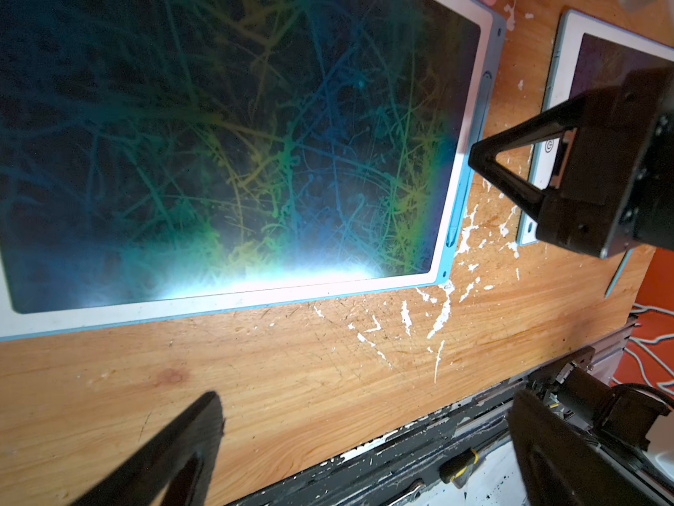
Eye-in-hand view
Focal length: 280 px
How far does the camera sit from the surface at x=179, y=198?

Roughly 14.4 centimeters.

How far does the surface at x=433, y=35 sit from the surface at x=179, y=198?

Just about 17.1 centimeters.

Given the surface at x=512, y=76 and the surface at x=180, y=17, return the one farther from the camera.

My answer is the surface at x=512, y=76.

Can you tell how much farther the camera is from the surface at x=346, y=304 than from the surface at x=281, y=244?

It's 4.0 centimeters farther away.

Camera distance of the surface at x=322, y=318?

About 20.6 centimeters from the camera.

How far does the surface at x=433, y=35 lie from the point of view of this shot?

Roughly 16.8 centimeters from the viewpoint.

